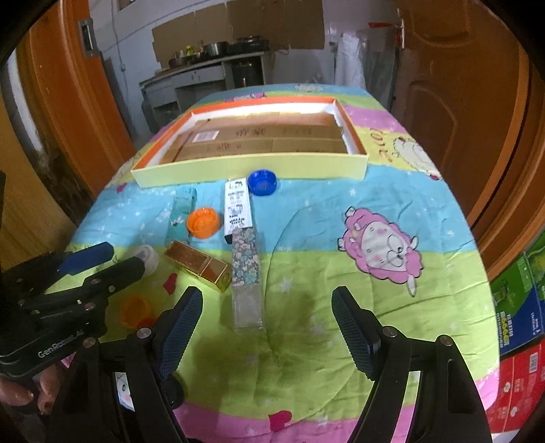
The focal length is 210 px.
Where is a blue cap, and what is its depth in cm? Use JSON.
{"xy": [262, 180], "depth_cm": 21.5}
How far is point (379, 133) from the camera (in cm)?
29.4
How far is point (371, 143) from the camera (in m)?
0.269
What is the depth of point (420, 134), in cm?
63.2
